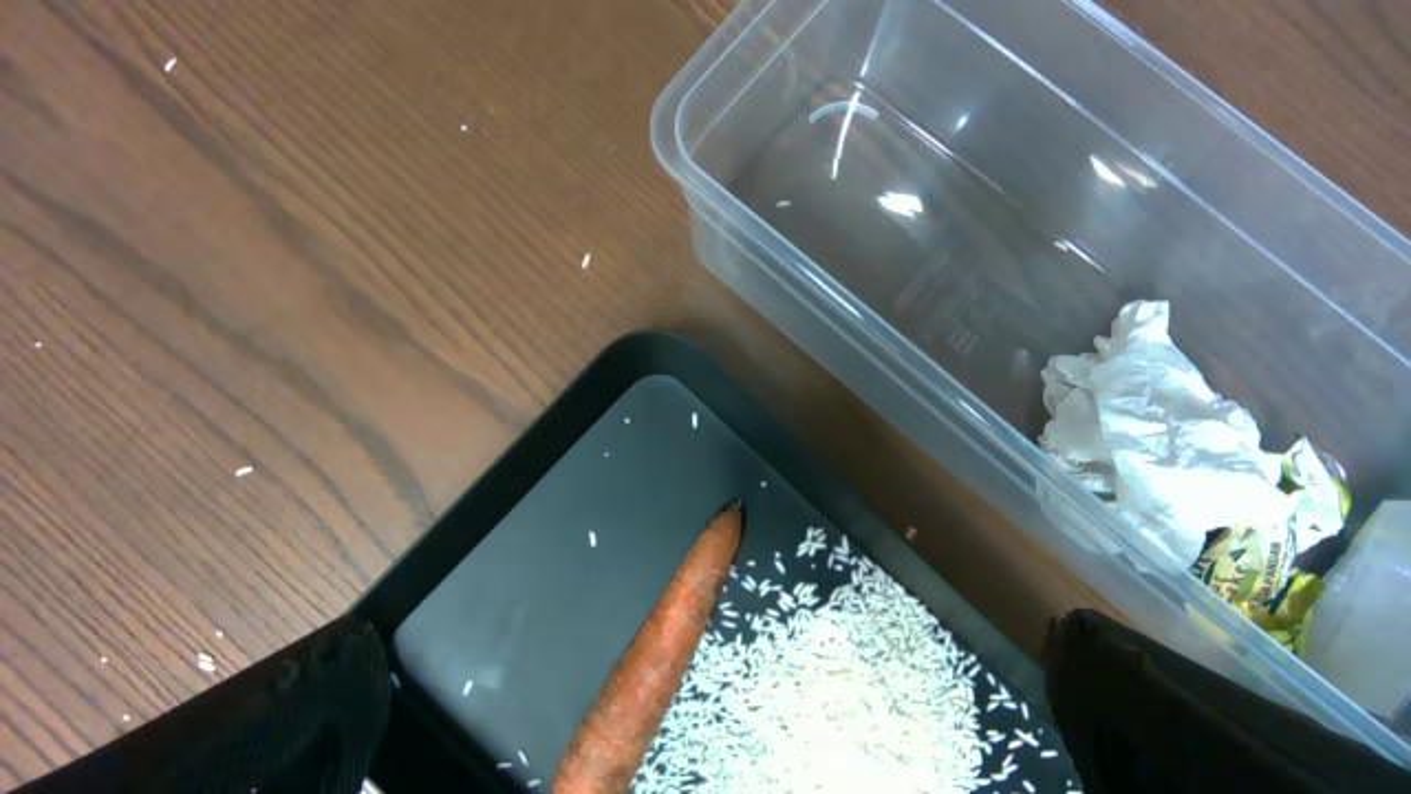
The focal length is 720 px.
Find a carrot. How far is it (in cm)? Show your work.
Position in the image: (620, 726)
Edges: (633, 639), (686, 666)
Size in the image = sqrt((686 - 633)**2 + (666 - 639)**2) = 59 px
Physical size ~ 2.3 cm
Depth = focal length * physical size / size in the image = 720 * 2.3 / 59 = 28.1 cm
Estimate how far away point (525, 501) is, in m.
0.293
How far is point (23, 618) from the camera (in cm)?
28.5
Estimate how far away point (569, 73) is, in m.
0.325
